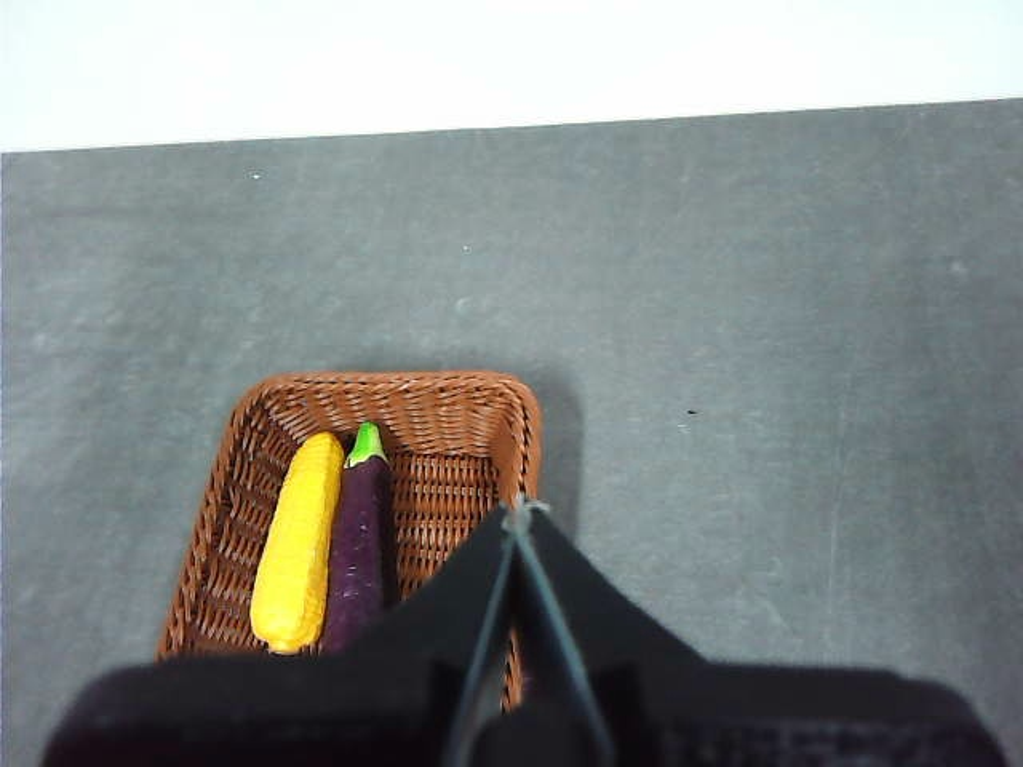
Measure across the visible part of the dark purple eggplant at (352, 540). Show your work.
True size ≈ 3.7 cm
Edges: (331, 538), (393, 546)
Size in pixels = √((393 - 331)² + (546 - 538)²) = 63 px
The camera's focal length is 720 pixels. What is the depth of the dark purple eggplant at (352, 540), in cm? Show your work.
Depth = focal length · true size / size in pixels = 720 · 3.7 / 63 = 42.3 cm
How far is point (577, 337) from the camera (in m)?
0.521
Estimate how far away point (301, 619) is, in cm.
39.2
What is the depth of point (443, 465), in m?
0.474
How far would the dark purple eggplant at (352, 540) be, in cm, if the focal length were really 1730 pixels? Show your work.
Depth = focal length · true size / size in pixels = 1730 · 3.7 / 63 = 101.6 cm
